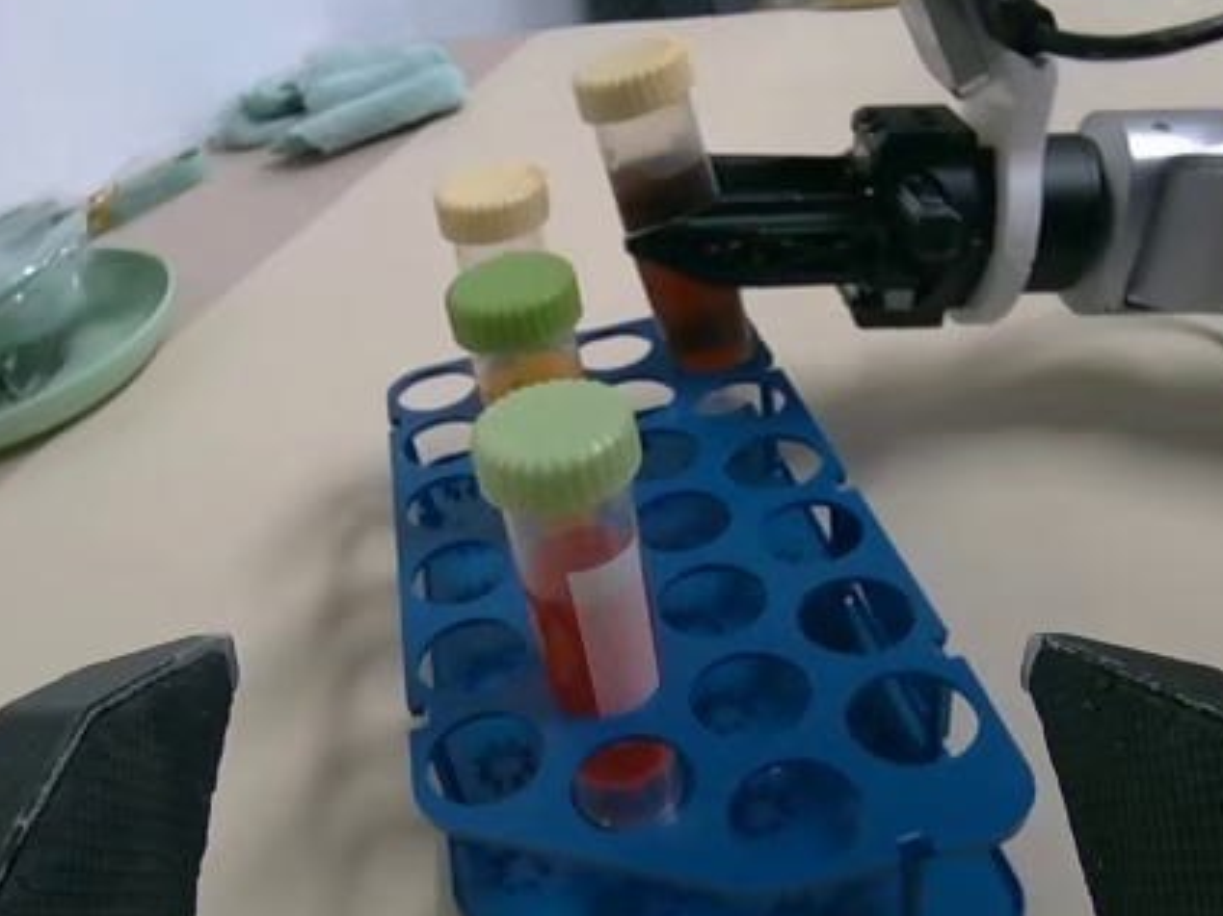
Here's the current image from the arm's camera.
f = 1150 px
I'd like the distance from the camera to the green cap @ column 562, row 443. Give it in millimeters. around 220 mm
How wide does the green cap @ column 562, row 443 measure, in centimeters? around 3.2 cm
